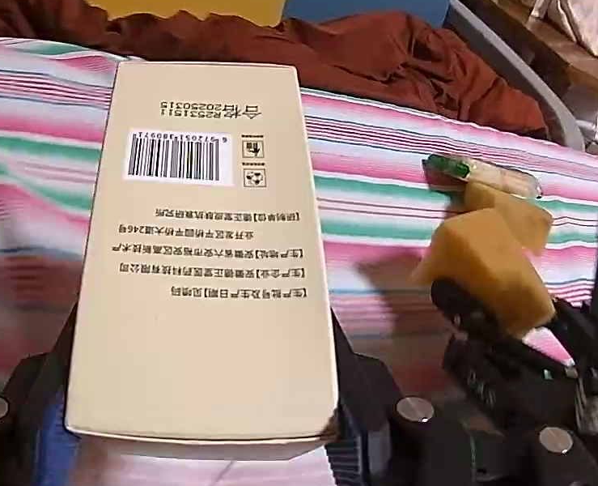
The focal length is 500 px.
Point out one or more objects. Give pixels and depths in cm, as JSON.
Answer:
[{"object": "long beige carton", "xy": [204, 254], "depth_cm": 9.9}, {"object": "brown cloth", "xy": [293, 44], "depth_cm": 46.1}]

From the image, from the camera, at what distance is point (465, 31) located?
937 millimetres

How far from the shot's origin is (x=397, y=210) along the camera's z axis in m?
0.370

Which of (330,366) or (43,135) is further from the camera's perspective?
(43,135)

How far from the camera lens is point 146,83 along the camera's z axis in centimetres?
11.9

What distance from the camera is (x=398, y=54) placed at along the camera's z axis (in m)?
0.595

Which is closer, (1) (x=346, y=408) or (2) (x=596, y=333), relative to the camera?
(1) (x=346, y=408)

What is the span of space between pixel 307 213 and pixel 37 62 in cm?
32.7

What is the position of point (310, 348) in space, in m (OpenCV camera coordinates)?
(0.003, 0.021, 0.096)

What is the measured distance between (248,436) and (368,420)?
2.2 cm

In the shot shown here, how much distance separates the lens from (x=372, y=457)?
78mm

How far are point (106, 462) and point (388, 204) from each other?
0.873ft

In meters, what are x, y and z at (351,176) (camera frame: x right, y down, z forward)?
(0.041, -0.050, 0.377)

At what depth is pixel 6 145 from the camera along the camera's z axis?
26.9 cm

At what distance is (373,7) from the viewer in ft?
3.025

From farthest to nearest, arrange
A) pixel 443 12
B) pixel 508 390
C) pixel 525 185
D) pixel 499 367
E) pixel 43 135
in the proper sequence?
1. pixel 443 12
2. pixel 525 185
3. pixel 43 135
4. pixel 499 367
5. pixel 508 390

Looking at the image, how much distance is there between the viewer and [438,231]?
0.286 meters

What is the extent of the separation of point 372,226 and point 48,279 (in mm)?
215
